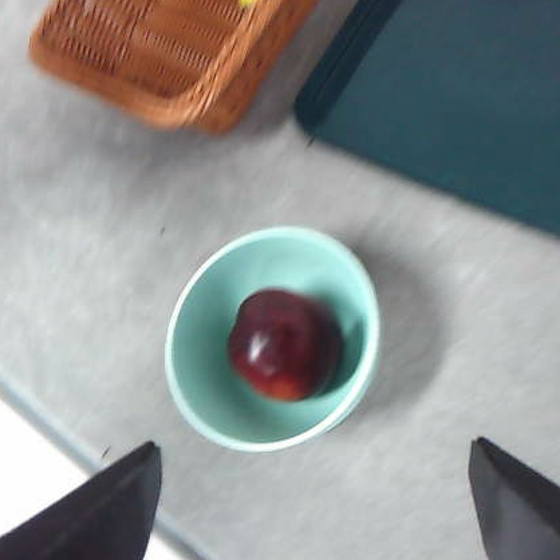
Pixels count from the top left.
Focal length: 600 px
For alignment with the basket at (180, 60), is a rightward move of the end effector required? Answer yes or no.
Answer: no
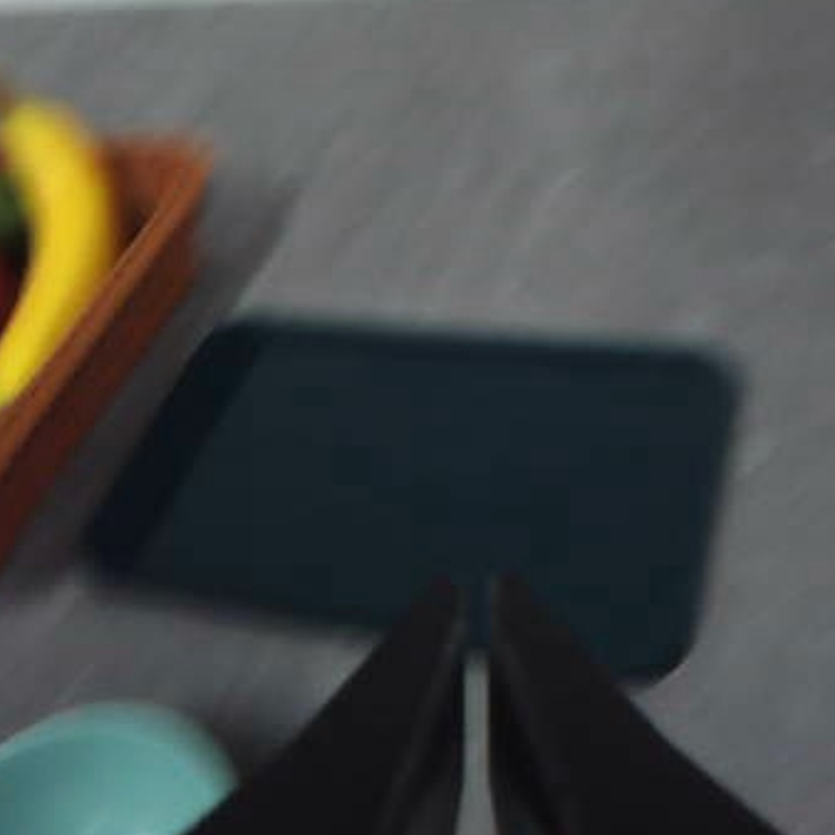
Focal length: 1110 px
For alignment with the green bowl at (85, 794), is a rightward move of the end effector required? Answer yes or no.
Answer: no
